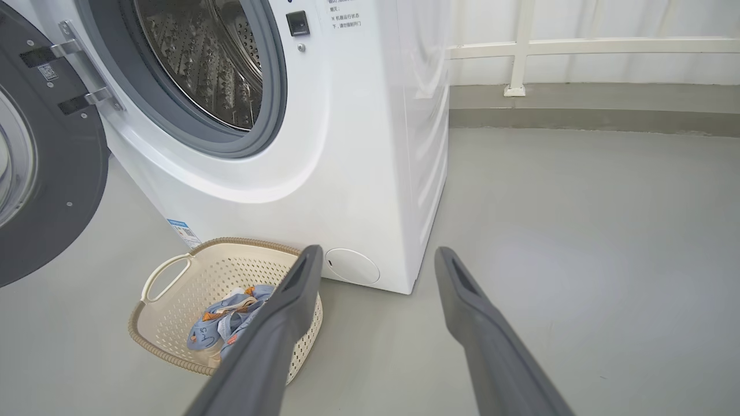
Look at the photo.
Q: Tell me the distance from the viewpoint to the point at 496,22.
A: 102.7 centimeters
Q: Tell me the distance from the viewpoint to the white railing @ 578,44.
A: 92.2 centimeters
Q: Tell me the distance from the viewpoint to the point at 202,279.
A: 57.7 centimeters
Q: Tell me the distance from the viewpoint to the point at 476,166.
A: 87.3 centimeters
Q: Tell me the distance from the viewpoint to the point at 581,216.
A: 65.3 centimeters
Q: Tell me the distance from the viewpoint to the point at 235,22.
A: 60.4 centimeters
